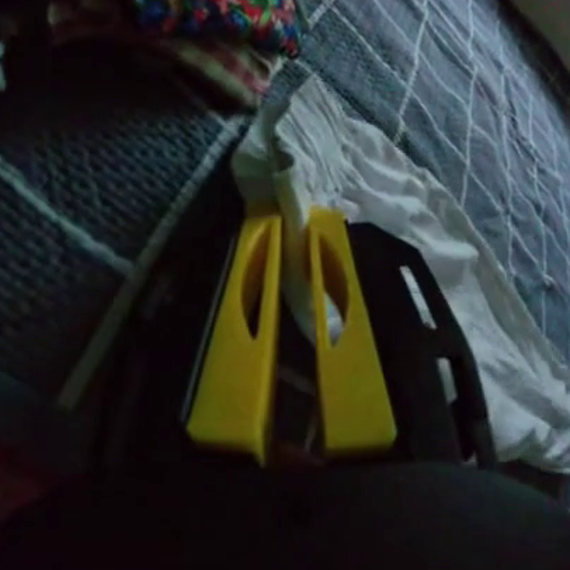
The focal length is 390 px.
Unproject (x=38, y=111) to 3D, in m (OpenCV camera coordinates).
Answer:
(-0.210, -0.135, 0.273)

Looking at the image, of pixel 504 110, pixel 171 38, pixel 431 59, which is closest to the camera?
pixel 171 38

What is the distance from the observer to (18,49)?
25.5cm

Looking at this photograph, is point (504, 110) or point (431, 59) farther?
point (504, 110)

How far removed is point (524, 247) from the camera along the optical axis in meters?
0.90

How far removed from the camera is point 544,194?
3.681 ft

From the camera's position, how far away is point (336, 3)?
1.938 ft

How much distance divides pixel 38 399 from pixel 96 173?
0.18 m

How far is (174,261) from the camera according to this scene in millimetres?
336

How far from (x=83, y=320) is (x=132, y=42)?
232 mm

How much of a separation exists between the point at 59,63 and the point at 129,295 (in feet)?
0.71

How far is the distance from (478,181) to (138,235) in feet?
2.43

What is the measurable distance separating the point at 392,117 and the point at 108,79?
459mm

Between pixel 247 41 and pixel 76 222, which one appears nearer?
pixel 76 222

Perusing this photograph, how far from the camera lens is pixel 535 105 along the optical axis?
137.7cm

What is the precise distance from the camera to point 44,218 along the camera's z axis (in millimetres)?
272

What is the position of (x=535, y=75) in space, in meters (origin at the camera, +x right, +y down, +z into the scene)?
(1.275, -0.999, 1.557)

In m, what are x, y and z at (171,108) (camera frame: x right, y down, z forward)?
(-0.114, -0.170, 0.356)

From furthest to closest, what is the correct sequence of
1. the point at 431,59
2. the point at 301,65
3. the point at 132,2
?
the point at 431,59
the point at 301,65
the point at 132,2

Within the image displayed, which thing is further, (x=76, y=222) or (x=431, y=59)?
(x=431, y=59)

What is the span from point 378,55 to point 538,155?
0.94 m

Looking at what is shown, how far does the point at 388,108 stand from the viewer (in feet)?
1.97

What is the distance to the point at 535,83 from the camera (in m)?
1.51
